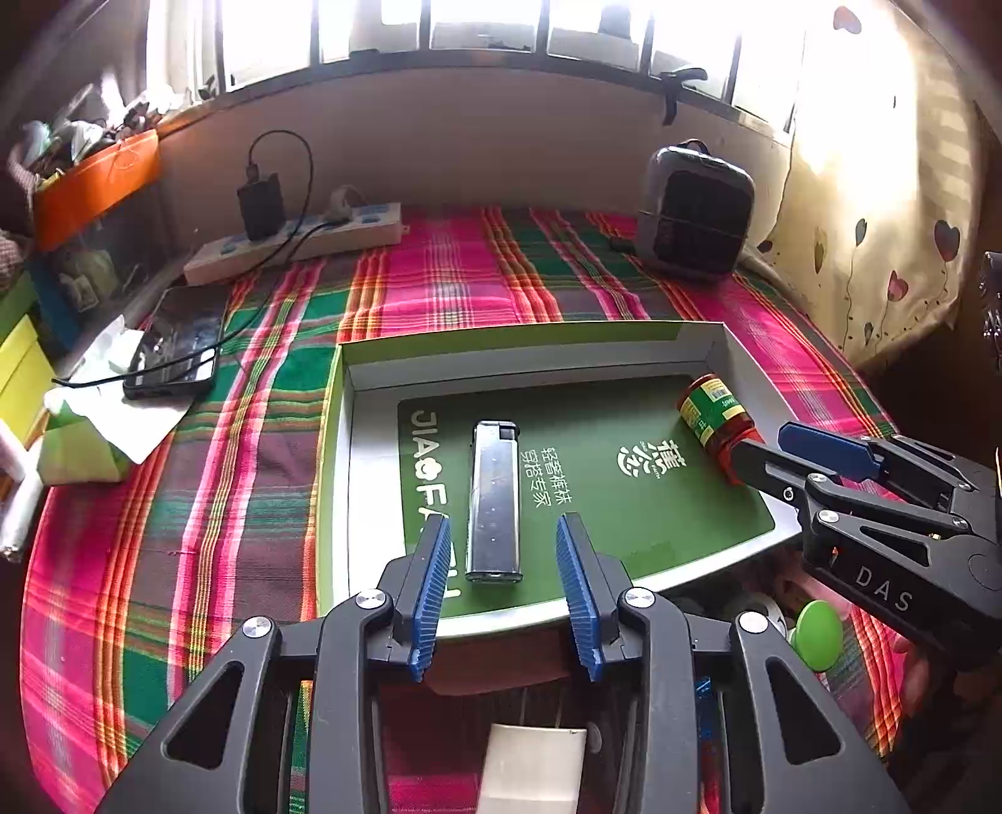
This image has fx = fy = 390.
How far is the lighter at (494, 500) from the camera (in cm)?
16.7
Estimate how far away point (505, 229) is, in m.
0.39
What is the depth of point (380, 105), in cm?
32.8
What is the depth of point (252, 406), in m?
0.20
